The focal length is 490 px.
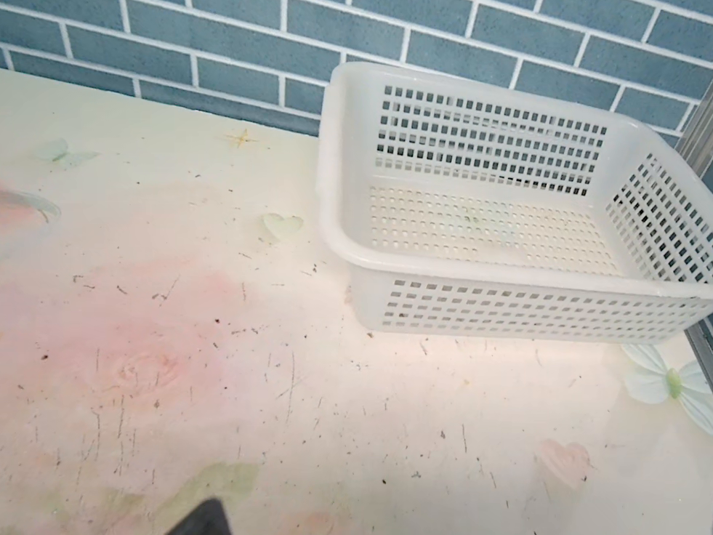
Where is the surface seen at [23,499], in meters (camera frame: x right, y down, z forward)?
(-0.161, 0.108, 0.299)

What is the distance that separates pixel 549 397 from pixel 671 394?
116mm

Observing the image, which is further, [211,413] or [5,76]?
[5,76]

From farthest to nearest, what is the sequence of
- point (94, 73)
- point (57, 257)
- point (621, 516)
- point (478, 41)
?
point (94, 73), point (478, 41), point (57, 257), point (621, 516)

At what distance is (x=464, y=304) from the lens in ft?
1.125

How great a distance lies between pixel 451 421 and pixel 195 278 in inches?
8.58

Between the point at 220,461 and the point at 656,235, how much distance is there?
419mm

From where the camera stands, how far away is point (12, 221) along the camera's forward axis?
435 millimetres

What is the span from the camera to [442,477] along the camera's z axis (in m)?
0.317

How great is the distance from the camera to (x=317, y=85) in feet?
1.858

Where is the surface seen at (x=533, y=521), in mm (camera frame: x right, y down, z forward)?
(112, 149, 300)

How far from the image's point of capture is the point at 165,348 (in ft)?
1.205

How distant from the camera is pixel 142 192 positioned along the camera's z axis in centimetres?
47.5

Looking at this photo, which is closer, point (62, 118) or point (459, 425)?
point (459, 425)

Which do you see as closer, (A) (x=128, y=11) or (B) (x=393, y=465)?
(B) (x=393, y=465)

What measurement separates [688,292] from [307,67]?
0.437 m

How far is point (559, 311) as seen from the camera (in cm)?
34.6

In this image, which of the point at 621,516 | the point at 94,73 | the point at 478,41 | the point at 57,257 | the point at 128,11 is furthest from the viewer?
the point at 94,73

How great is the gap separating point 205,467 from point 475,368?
190 millimetres

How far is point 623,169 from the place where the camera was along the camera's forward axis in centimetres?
49.8

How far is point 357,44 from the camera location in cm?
52.8

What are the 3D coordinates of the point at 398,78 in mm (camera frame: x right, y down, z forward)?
(45, -172, 473)

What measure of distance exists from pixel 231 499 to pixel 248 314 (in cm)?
12.7
